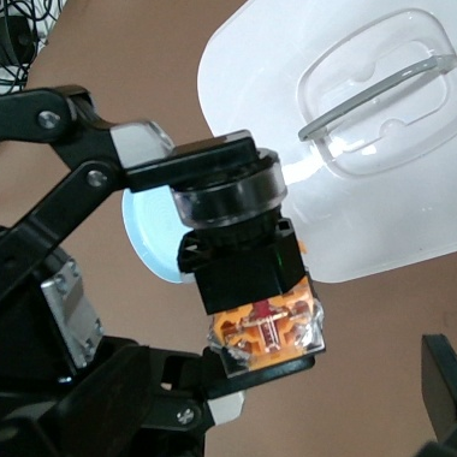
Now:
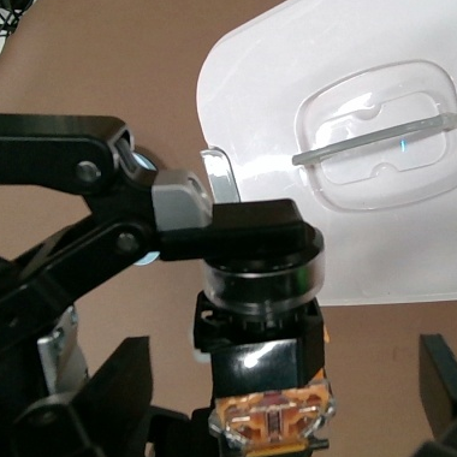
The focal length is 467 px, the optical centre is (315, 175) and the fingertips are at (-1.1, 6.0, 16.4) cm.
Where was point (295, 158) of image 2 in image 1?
[300, 132]
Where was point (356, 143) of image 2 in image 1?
[355, 102]
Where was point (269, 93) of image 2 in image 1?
[267, 77]
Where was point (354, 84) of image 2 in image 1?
[346, 49]
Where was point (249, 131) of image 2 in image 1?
[255, 120]
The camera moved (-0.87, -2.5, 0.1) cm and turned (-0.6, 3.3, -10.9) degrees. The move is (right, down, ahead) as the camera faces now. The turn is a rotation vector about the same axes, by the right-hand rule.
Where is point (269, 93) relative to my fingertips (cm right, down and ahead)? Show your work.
In image 1: (267, 77)
Lens distortion: small
Corrected for the turn = (267, 77) rotated by (0.6, -3.3, 10.9) degrees = (260, 61)
Shift in y = 61 - 93 = -32 px
Pixels from centre = 61 - 175 = -114 px
Depth = (focal length × move down - pixels from centre × move ahead) / shift = (467 × (-2.5) - (-114) × 0.1) / (-32) = (-1167.5 - (-11.4)) / (-32) = -1156.1 / (-32) = 36.1 cm
Right of the camera = (x - centre x) × depth / focal length = (269 - 315) × 36.1 / 467 = -3.6 cm
Down from the camera = (y - centre y) × depth / focal length = (93 - 175) × 36.1 / 467 = -6.3 cm
Offset = (right, down, depth) - fingertips = (-3.6, -6.3, 36.1) - (-1.1, 6.0, 16.4) = (-2.5, -12.3, 19.7) cm
Between the fingers? no
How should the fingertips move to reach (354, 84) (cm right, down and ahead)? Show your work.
In image 1: (346, 49)
Lens distortion: small
Corrected for the turn = (346, 49) rotated by (0.6, -3.3, 10.9) degrees = (343, 50)
Shift in y = 50 - 84 = -34 px
Pixels from centre = 50 - 175 = -125 px
Depth = (focal length × move down - pixels from centre × move ahead) / shift = (467 × (-2.5) - (-125) × 0.1) / (-34) = (-1167.5 - (-12.5)) / (-34) = -1155 / (-34) = 34.0 cm
Right of the camera = (x - centre x) × depth / focal length = (354 - 315) × 34.0 / 467 = 2.8 cm
Down from the camera = (y - centre y) × depth / focal length = (84 - 175) × 34.0 / 467 = -6.6 cm
Offset = (right, down, depth) - fingertips = (2.8, -6.6, 34.0) - (-1.1, 6.0, 16.4) = (3.9, -12.6, 17.6) cm
Between the fingers? no
